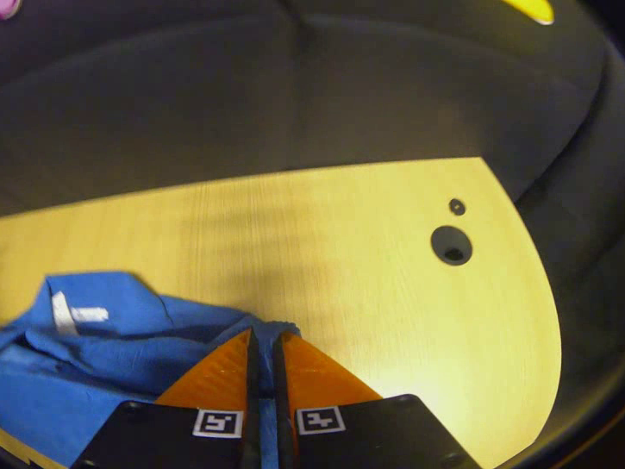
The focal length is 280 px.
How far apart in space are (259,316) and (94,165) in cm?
28.3

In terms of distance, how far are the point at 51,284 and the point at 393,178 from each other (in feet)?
1.570

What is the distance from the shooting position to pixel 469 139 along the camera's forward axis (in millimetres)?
330

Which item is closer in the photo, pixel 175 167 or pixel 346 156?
pixel 175 167

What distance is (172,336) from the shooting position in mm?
222

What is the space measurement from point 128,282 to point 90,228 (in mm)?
143

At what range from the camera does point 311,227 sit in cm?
30.1

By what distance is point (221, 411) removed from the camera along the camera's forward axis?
6.3 cm

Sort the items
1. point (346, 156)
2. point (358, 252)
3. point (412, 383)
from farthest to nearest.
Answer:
point (346, 156)
point (358, 252)
point (412, 383)

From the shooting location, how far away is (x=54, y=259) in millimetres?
265

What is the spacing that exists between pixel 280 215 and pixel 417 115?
0.686 feet

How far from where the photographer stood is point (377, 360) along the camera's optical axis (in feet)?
0.736

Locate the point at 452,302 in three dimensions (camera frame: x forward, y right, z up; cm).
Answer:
(25.5, 14.8, -7.9)

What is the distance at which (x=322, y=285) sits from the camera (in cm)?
26.5

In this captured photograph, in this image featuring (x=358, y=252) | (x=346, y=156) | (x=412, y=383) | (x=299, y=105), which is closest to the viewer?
(x=412, y=383)

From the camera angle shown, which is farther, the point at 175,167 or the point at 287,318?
the point at 175,167

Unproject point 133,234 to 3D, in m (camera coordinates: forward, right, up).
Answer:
(0.293, -0.222, -0.002)

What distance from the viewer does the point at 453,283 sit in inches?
10.48

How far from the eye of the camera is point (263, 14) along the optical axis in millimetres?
141

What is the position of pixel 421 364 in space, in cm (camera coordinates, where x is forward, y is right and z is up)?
(22.1, 10.9, -13.7)

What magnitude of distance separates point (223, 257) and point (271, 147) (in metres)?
0.148

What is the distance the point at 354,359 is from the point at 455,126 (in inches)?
12.81
